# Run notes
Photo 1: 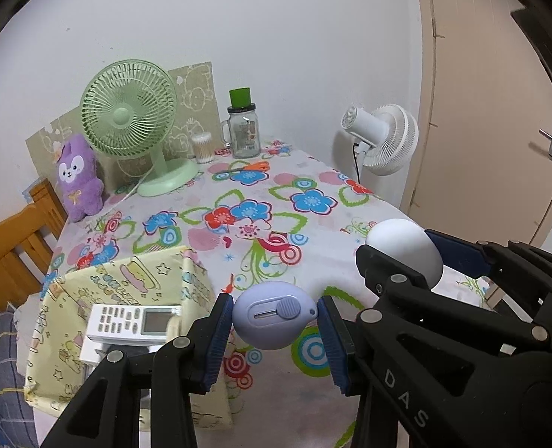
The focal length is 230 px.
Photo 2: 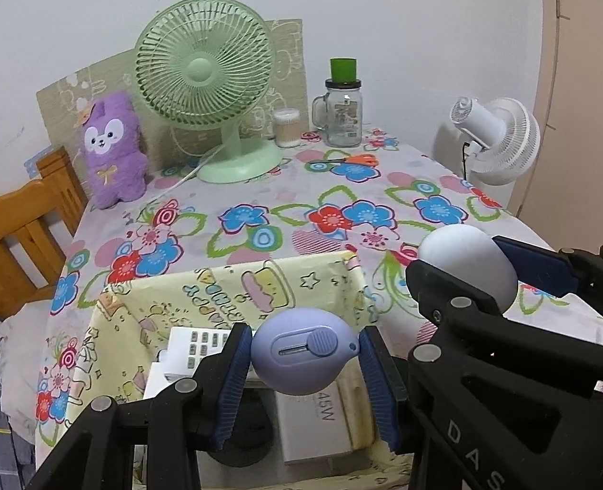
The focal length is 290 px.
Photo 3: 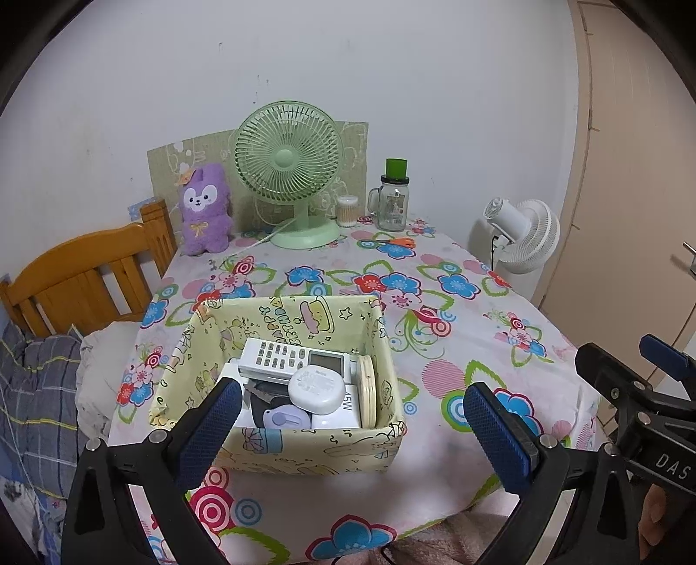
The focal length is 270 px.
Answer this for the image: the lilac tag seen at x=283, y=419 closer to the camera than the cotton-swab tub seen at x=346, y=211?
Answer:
yes
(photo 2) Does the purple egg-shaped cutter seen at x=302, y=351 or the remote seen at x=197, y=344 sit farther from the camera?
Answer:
remote
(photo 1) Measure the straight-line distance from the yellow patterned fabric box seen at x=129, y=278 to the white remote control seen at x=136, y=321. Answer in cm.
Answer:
4.8
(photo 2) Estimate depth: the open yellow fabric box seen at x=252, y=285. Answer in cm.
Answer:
20.3
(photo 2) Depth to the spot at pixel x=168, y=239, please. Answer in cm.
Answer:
38.5
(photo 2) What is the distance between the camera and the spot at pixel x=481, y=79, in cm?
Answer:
74.3
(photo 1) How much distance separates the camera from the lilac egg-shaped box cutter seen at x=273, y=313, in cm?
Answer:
11.0
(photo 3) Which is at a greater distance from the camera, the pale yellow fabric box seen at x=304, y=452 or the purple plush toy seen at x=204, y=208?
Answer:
purple plush toy
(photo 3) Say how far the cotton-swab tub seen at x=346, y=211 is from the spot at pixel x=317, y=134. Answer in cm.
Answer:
26.9
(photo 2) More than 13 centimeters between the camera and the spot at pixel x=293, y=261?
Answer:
yes
